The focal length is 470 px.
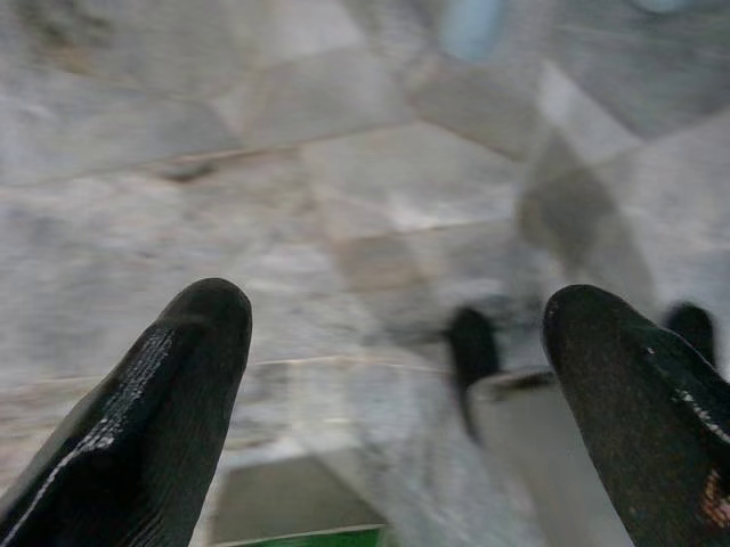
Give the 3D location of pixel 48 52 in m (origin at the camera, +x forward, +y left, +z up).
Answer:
(0.856, 0.590, 0.409)

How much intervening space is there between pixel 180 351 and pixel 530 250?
640mm

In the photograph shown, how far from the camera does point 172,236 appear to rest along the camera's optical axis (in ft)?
2.46

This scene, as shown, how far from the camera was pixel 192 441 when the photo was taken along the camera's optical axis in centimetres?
6.9

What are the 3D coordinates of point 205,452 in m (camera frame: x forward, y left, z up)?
(0.076, 0.027, -0.030)

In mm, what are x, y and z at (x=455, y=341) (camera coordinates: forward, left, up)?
(660, -124, -96)

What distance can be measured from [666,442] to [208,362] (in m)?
0.07

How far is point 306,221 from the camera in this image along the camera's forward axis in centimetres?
69.0

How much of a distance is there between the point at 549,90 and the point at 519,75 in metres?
0.05

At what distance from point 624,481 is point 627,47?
0.84m

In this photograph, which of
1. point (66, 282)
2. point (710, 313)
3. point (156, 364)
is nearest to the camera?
point (156, 364)

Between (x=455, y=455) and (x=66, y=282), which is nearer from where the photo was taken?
(x=455, y=455)

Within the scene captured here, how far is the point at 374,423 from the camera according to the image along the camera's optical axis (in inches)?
26.36

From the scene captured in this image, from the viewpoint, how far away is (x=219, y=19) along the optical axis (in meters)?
0.82

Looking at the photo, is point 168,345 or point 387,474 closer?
point 168,345

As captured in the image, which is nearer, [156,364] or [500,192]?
[156,364]

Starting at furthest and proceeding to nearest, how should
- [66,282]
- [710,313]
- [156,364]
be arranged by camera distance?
[66,282]
[710,313]
[156,364]

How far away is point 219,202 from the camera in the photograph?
73.4cm

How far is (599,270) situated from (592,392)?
0.63 meters

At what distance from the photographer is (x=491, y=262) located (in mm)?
659

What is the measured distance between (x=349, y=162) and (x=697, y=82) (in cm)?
56.4

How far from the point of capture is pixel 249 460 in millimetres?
688

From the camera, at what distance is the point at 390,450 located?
66.7cm
